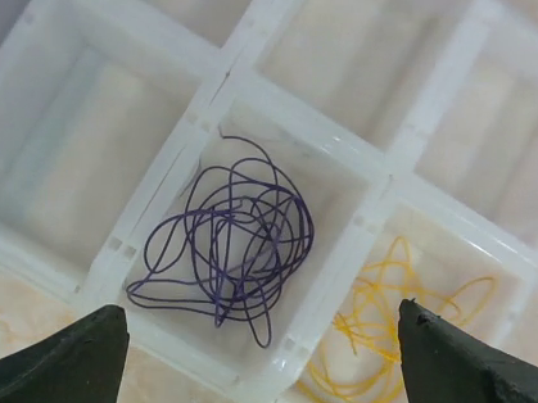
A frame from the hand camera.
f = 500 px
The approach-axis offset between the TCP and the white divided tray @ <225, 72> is 199 millimeters.
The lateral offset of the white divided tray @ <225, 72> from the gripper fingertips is 22 millimeters to the left.
